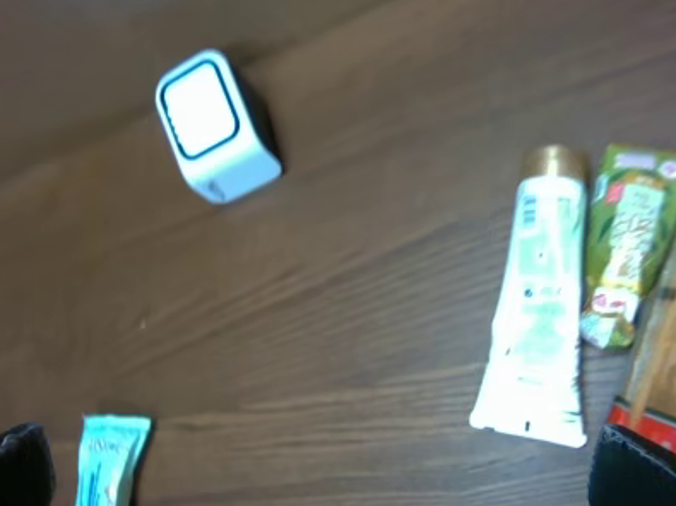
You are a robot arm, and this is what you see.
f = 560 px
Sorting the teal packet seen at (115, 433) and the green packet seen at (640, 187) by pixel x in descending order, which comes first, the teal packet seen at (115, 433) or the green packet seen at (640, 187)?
The green packet

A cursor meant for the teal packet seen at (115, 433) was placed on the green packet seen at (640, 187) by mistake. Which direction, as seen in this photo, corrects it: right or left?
Left

